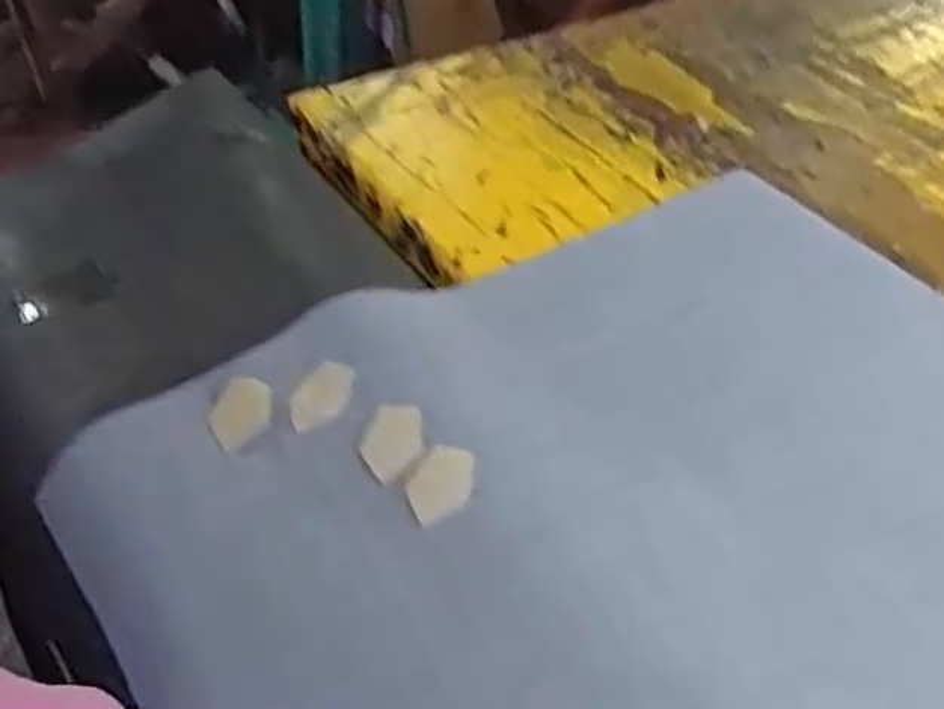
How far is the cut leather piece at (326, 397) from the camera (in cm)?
65.6
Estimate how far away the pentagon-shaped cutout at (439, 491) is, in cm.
59.8
